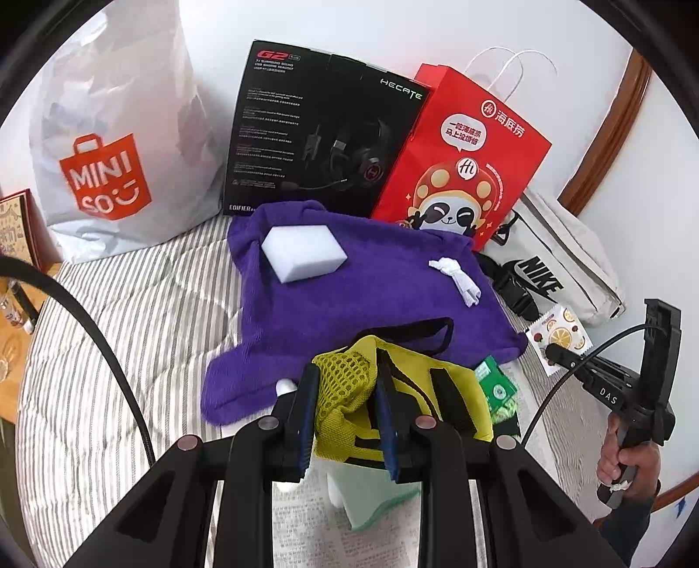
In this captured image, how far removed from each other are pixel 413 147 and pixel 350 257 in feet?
0.555

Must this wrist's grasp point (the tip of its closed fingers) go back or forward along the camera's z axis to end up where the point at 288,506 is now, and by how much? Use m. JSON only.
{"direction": "forward", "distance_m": 0.026}

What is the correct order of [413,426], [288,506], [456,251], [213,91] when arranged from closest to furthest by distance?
[413,426] → [288,506] → [213,91] → [456,251]

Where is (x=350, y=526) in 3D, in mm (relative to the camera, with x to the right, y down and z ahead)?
(4, 176, 157)

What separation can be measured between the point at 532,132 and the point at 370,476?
48.7 cm

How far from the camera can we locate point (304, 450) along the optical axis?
72 millimetres

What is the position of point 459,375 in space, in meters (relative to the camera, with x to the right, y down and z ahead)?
(0.071, 0.044, 0.151)

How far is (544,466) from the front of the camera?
0.748 ft

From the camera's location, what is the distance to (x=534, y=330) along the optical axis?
0.831ft

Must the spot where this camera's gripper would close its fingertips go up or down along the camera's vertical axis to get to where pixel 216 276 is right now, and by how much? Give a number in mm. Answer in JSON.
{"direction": "up", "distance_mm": 64}

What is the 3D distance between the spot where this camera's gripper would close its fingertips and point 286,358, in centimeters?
7.9

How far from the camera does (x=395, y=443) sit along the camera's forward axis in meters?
0.072

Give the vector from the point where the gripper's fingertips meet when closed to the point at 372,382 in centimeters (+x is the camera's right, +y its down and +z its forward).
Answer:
(1.2, -0.2, -2.2)

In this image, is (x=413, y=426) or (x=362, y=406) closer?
(x=413, y=426)

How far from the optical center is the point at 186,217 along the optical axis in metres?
0.272

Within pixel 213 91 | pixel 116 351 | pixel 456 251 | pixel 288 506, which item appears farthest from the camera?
pixel 456 251

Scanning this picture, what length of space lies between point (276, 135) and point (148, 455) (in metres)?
0.339

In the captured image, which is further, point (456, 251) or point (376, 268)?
point (456, 251)

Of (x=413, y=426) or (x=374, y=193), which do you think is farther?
(x=374, y=193)

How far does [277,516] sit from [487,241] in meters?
0.515

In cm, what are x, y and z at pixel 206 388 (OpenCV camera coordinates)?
(-10.7, 6.6, 18.0)

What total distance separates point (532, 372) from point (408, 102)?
0.419 metres

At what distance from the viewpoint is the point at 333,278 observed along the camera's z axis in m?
0.312

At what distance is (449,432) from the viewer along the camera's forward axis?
7.0 cm

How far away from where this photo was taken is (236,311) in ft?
0.826

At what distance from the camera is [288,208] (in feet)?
1.026

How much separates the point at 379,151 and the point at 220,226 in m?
0.226
